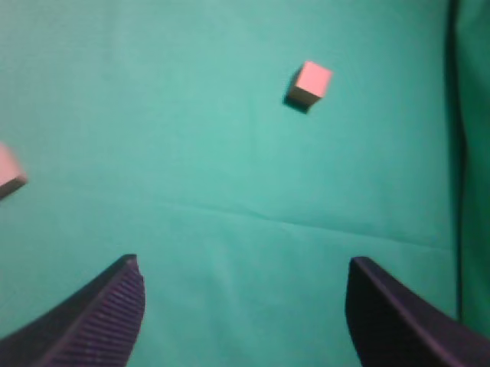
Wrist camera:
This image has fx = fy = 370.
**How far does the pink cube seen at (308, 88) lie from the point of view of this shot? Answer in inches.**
Approx. 14.9 in

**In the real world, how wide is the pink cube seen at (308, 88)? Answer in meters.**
Approx. 0.034 m

